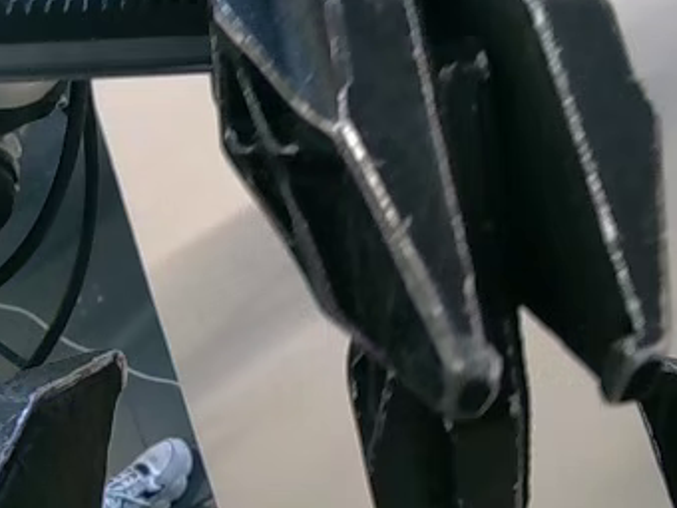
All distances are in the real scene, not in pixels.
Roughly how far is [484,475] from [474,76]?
0.042 metres

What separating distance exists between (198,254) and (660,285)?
315 mm

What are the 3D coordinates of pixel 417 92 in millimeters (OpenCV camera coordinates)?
(7, -14, 70)

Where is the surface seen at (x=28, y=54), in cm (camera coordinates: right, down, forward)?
(-5.3, -3.4, 13.3)

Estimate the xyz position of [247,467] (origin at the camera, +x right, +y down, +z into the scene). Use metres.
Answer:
(-0.034, 0.080, 0.289)

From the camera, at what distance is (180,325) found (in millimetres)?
349

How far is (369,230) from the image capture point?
0.067m

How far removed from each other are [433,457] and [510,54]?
0.042 metres

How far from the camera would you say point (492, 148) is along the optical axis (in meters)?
0.076

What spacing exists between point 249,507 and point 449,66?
0.771 ft

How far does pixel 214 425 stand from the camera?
0.309 metres

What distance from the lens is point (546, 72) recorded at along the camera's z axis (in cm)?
7.0

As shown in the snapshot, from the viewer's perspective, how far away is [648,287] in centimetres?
6.6

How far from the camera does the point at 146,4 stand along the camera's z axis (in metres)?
0.132

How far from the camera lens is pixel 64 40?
0.132 metres

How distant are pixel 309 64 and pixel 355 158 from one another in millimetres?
12

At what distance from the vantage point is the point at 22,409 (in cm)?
7.6
